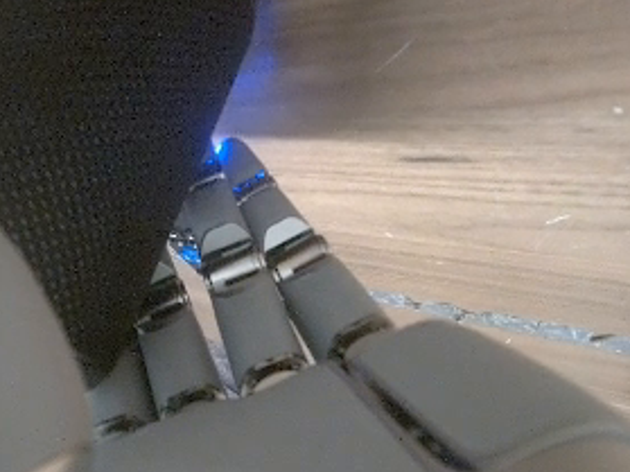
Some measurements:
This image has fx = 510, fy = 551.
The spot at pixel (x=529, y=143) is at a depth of 6.9 inches.
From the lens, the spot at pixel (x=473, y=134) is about 7.0 inches away.
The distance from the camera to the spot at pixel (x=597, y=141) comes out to 6.6 inches.
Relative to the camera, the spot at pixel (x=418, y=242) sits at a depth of 9.7 inches.
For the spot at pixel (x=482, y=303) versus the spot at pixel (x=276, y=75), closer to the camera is the spot at pixel (x=276, y=75).
